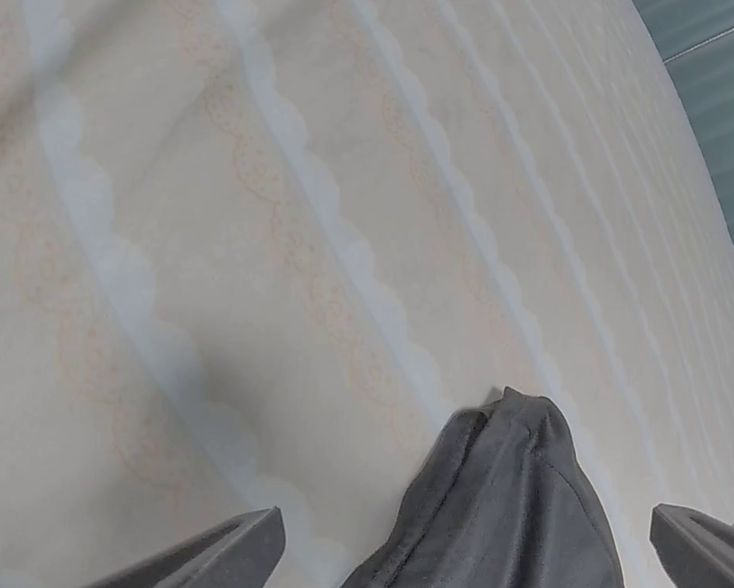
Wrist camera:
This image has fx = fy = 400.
Find the real distance, not the image one, between the point at (498, 128) and the point at (224, 483). Report lengths in meters. Format: JSON
=> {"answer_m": 0.231}
From the camera, how far is the point at (155, 58) (meters)? Format: JSON
=> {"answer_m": 0.129}
What is the depth value of the point at (579, 190) (meters)? Format: JSON
=> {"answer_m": 0.273}
Give me the depth of the point at (349, 104). Report lengths in meters. Format: JSON
=> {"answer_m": 0.171}
Which is closer: the point at (390, 361), the point at (224, 483)? Format: JSON
=> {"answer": "point at (224, 483)"}
i need the depth for the point at (498, 128)
Report lengths in meters. Format: JSON
=> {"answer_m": 0.230}
distance from camera to the point at (485, 484) (meters)? Format: JSON
=> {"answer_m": 0.154}
